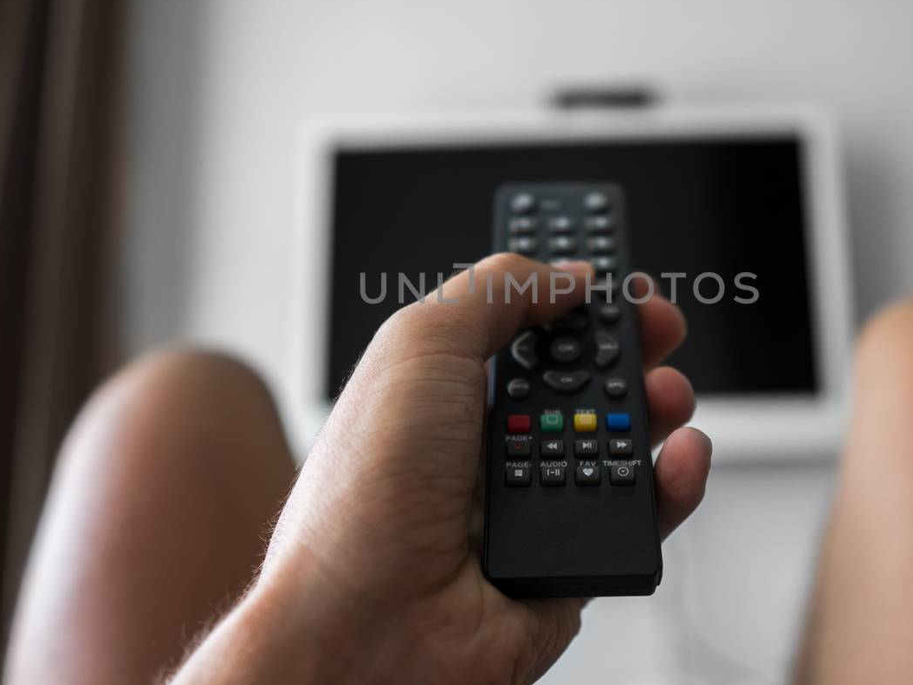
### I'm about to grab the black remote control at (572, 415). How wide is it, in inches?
Probably around 1.9 inches.

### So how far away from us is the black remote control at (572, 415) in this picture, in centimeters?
Roughly 29.1 centimeters.

